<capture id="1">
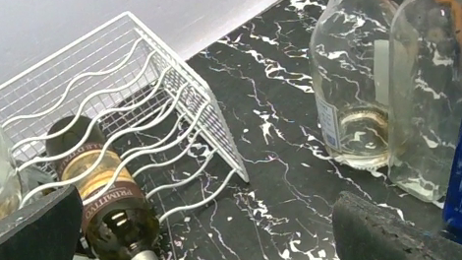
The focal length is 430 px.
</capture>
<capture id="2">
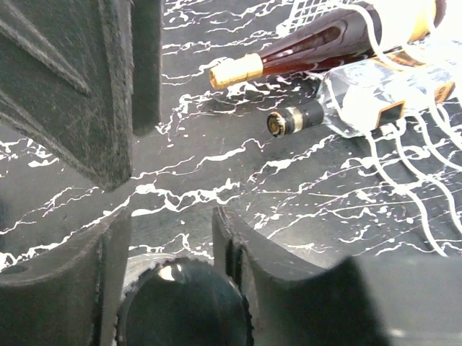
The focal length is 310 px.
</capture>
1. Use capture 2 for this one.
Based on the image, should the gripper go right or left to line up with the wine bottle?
Right
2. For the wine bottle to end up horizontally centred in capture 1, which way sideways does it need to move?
Right
